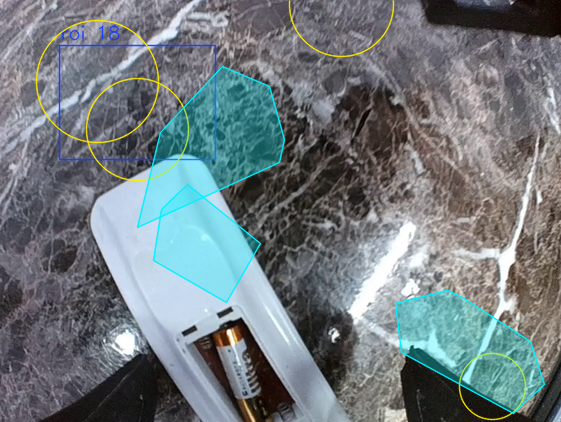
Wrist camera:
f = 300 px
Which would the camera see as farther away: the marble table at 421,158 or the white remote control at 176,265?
the marble table

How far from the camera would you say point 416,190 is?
13.2 centimetres

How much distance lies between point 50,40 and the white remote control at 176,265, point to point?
14.2 centimetres

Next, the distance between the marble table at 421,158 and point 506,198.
6.7 centimetres

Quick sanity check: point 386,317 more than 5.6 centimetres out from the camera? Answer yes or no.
yes

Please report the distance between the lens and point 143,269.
9.1 centimetres

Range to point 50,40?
11.1 centimetres

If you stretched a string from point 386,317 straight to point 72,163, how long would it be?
15.3 centimetres

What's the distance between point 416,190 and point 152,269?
11.6 centimetres

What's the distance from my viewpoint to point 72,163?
10.8 centimetres

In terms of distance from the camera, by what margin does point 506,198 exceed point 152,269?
5.2 centimetres

